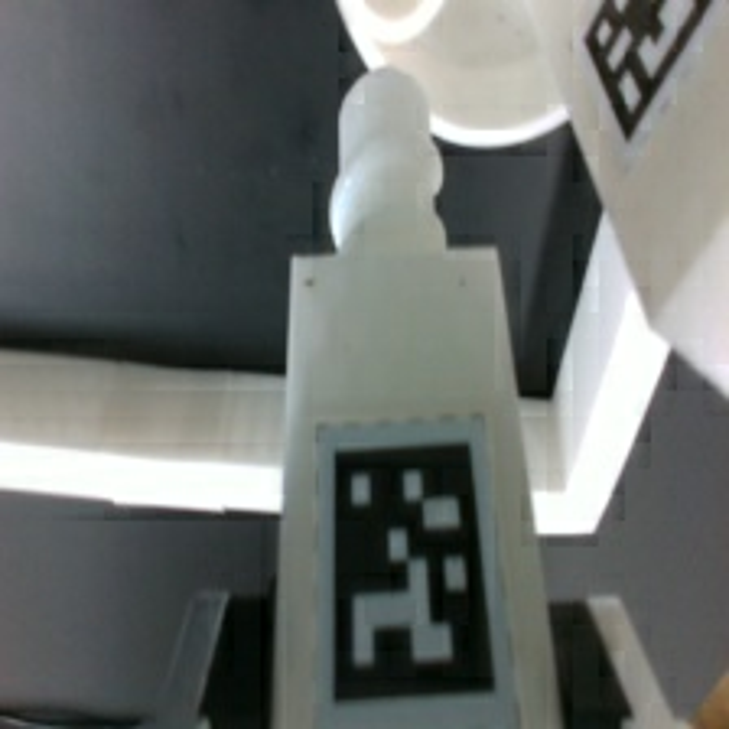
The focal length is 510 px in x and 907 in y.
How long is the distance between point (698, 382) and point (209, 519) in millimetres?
255

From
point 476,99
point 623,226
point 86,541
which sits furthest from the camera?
point 86,541

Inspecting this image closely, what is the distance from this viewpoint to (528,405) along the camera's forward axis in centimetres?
24.3

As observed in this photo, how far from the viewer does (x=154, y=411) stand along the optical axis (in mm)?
233

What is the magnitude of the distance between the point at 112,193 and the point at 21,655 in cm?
28.7

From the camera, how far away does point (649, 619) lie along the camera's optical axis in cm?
33.2

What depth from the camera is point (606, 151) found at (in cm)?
11.0

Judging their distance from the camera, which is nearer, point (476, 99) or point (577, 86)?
point (577, 86)

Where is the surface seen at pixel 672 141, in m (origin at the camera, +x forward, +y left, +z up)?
(0.097, -0.057, 0.023)

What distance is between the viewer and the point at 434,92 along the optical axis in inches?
6.12

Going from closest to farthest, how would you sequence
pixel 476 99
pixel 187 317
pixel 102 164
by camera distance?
pixel 476 99
pixel 102 164
pixel 187 317

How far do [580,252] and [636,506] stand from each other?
0.381 feet

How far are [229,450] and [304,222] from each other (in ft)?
0.222

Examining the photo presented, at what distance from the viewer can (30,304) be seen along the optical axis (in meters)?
0.228

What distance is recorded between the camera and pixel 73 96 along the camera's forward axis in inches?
7.26

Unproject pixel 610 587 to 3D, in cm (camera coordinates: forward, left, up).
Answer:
(31.5, -14.7, -7.9)

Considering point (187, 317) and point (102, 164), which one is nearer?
point (102, 164)

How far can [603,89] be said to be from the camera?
0.366ft

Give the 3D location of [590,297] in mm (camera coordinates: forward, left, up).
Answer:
(205, -88, 14)

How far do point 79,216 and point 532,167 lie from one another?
178mm

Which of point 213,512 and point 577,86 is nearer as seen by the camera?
point 577,86

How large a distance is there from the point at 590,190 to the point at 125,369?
207 millimetres

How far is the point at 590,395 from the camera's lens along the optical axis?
0.203 metres
